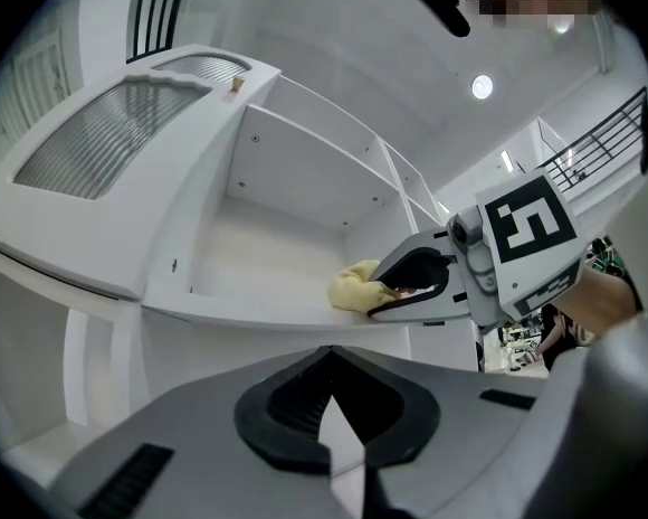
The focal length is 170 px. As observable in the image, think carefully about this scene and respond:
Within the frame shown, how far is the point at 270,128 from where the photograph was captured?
0.25 meters

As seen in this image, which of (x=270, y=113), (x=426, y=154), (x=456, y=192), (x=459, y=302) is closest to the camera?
(x=459, y=302)

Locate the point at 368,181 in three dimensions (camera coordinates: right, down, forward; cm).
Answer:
(10.5, -18.6, 37.4)

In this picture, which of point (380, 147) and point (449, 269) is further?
point (380, 147)

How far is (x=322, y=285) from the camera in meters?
0.46

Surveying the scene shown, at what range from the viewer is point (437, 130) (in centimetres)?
278.6

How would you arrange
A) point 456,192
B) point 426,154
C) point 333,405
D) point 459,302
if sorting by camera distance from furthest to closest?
point 456,192 > point 426,154 > point 333,405 > point 459,302

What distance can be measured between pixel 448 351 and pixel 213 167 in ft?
2.47

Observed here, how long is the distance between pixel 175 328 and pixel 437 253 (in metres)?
0.45

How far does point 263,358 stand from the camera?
338 millimetres

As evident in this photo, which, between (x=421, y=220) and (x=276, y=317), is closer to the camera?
(x=276, y=317)

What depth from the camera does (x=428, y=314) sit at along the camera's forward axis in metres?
0.13

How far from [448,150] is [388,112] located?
65.61 inches

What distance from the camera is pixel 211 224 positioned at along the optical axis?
1.062 ft

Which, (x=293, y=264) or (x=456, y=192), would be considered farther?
(x=456, y=192)

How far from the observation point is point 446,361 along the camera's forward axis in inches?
17.06

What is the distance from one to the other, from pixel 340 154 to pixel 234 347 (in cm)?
46.3

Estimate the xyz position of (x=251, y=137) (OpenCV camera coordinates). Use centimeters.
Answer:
(-13.7, -23.2, 26.5)

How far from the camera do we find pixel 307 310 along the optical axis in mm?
150

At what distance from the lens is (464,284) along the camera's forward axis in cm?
11.4

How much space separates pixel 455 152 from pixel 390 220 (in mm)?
4526

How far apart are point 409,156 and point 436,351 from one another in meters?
4.57

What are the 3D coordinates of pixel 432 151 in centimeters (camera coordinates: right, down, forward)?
(252.4, -251.9, 311.4)
